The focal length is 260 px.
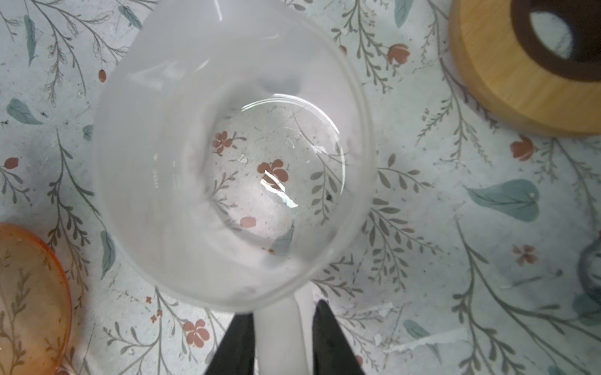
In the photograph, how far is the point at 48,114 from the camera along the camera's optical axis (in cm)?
16.4

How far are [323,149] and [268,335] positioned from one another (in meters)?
0.094

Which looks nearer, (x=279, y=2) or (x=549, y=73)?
(x=549, y=73)

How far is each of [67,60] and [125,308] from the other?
0.517 ft

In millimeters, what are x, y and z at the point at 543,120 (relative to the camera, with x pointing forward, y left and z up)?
(115, -102, 27)

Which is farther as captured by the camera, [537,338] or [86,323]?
[86,323]

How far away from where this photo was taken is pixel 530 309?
0.461ft

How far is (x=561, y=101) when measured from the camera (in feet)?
0.373

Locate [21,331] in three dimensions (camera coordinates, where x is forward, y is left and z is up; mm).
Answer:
(162, 174, -84)

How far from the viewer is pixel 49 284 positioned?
160mm

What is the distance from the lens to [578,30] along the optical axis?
132 mm

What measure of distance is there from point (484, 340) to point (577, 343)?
40 mm

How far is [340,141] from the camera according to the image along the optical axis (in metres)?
0.148

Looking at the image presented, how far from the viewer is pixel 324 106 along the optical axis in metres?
0.147

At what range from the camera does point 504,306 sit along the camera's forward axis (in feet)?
0.465

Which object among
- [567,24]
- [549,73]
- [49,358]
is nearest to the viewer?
[549,73]
